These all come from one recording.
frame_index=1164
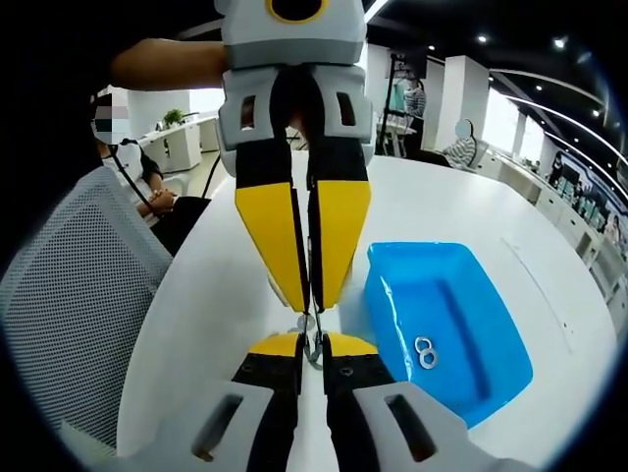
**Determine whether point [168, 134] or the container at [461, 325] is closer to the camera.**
the container at [461, 325]

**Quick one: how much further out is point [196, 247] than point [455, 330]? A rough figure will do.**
around 9 cm

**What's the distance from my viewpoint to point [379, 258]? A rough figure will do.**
around 18 cm

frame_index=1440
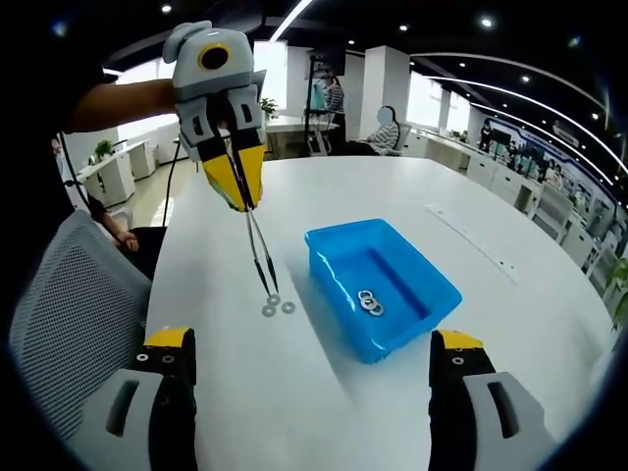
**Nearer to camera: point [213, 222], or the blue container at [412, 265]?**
the blue container at [412, 265]

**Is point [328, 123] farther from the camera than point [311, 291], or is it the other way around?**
point [328, 123]

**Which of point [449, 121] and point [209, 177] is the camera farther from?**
point [449, 121]

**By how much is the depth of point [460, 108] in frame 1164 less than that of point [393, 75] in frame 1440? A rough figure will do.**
48 cm

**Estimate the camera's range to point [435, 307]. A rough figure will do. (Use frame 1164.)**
around 18 cm

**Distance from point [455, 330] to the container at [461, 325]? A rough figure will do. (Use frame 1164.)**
around 1 cm

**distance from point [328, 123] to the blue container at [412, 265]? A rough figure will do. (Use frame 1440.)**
around 216 cm

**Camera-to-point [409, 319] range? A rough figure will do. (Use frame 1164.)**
around 17 cm

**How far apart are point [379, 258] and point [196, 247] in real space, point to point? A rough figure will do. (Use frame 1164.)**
around 23 cm

